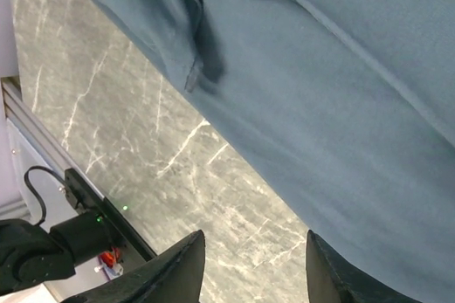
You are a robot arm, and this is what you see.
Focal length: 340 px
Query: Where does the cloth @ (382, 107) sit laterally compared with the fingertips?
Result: My estimate is 72 mm right.
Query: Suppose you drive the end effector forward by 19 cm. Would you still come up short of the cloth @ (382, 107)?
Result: No
